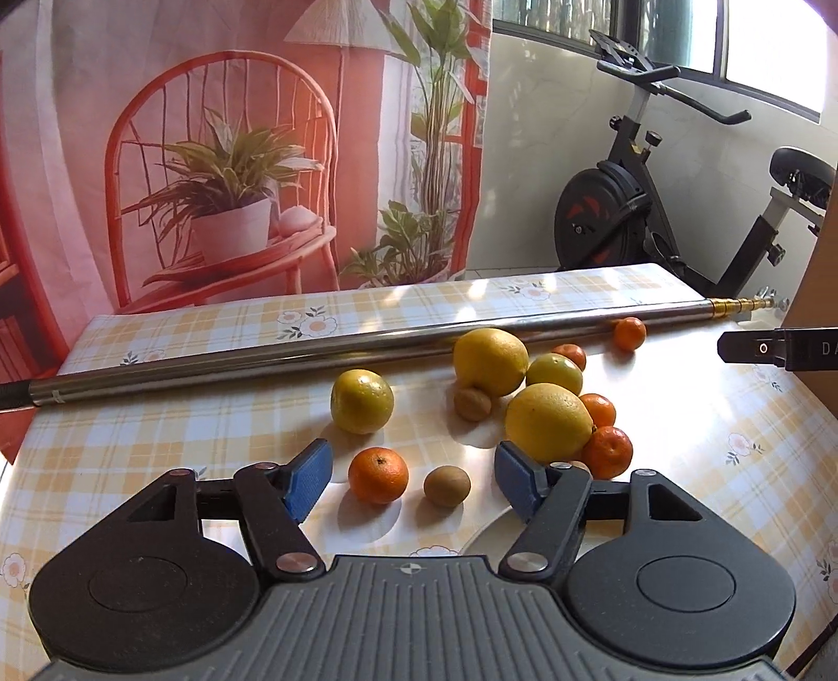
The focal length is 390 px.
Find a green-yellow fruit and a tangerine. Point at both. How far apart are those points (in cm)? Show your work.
Green-yellow fruit: pixel (548, 421), depth ≈ 24.7 cm
Tangerine: pixel (376, 474), depth ≈ 22.8 cm
Difference in the image plane ≈ 11.5 cm
Depth difference = 24.7 − 22.8 = 1.9 cm
Straight-line distance = √(difference in the image plane² + depth difference²) = √(11.5² + 1.9²) = 11.7 cm
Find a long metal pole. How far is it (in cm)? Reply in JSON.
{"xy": [423, 341], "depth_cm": 34.5}
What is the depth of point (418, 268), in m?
0.97
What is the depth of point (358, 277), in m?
0.85
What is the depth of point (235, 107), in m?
0.45
